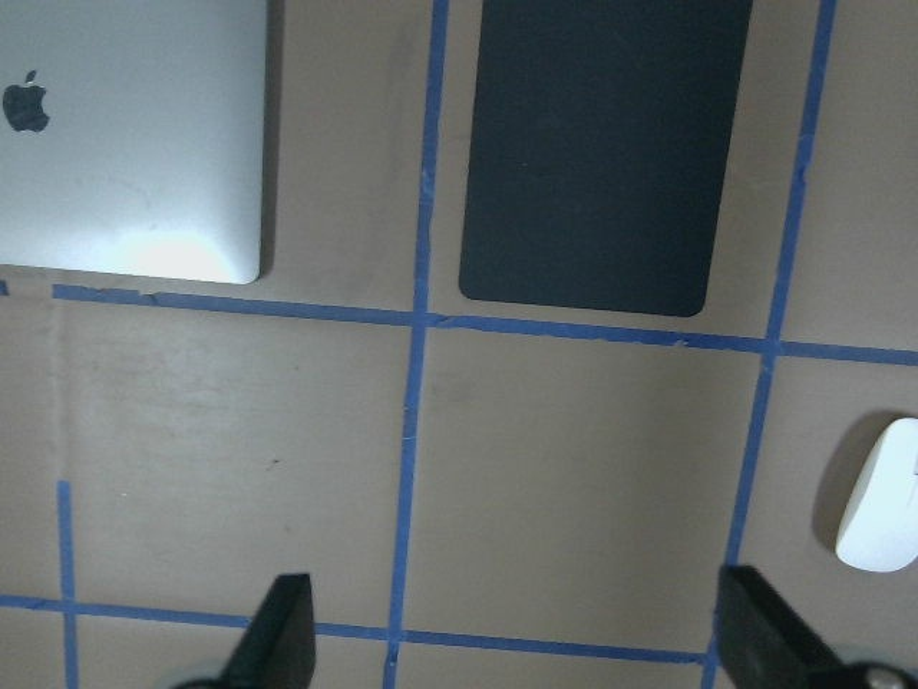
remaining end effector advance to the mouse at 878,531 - 287 mm
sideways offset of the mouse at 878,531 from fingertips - 273 mm to the right
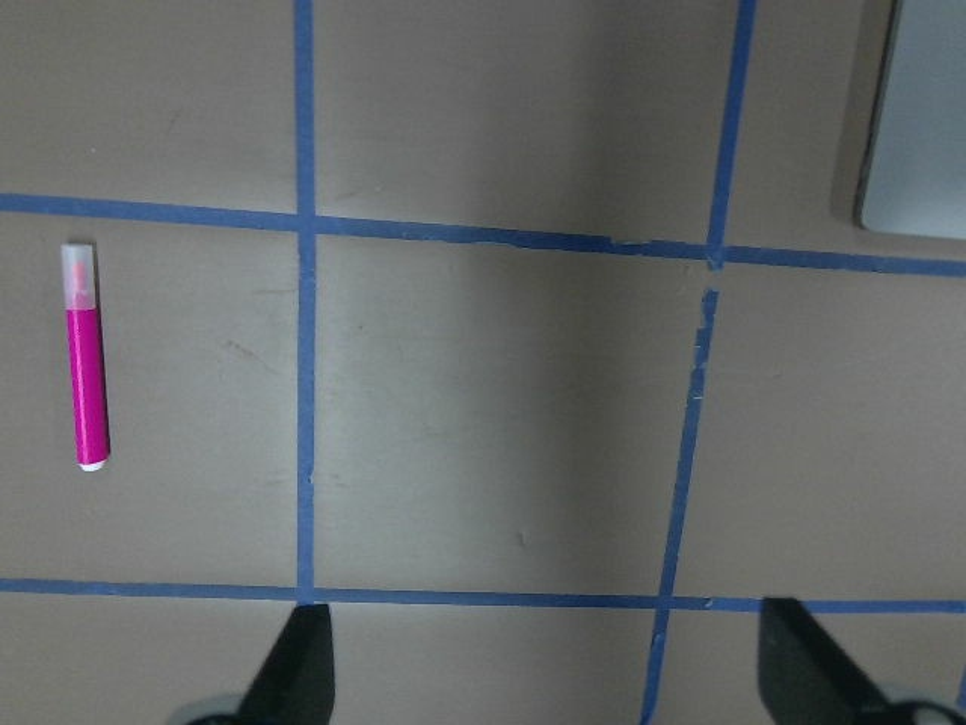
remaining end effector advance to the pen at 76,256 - 238 mm
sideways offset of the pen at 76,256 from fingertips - 243 mm to the left
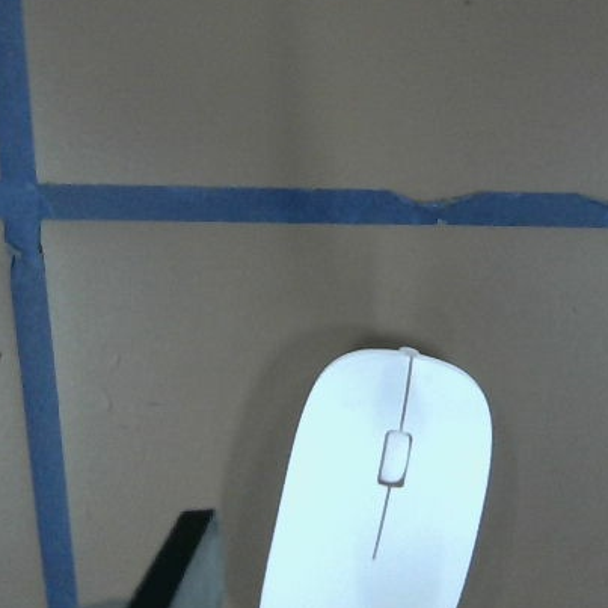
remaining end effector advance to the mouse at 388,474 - 36 mm
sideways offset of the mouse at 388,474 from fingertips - 8 mm to the left
